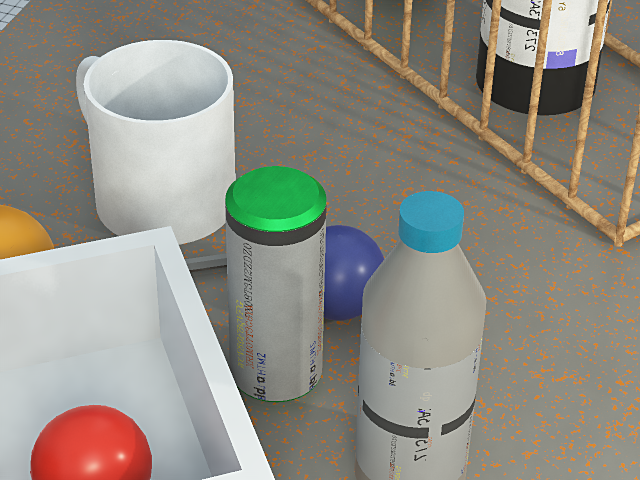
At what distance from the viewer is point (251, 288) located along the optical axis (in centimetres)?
79.5

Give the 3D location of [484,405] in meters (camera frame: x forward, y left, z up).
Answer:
(0.853, -0.093, -0.094)

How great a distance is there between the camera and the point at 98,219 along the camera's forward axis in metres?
0.974

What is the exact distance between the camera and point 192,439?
2.710 ft

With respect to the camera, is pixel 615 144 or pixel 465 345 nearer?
pixel 465 345

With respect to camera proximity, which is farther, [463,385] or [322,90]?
[322,90]

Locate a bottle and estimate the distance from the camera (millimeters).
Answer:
(420, 349), 715 millimeters

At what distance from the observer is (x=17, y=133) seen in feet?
3.428

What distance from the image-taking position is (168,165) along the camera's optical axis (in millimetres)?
915

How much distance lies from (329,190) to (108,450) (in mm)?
312

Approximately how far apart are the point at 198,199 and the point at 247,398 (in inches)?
5.83

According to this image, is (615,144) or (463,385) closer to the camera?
(463,385)

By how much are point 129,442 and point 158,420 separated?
8.3 centimetres

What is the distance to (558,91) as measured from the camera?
3.478 feet

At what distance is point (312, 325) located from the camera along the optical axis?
2.695ft

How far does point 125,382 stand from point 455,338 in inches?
9.04

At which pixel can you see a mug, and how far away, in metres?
(163,153), 0.908 metres

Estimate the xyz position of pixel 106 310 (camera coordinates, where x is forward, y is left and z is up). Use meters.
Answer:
(0.860, 0.122, -0.040)

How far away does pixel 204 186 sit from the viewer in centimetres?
93.7
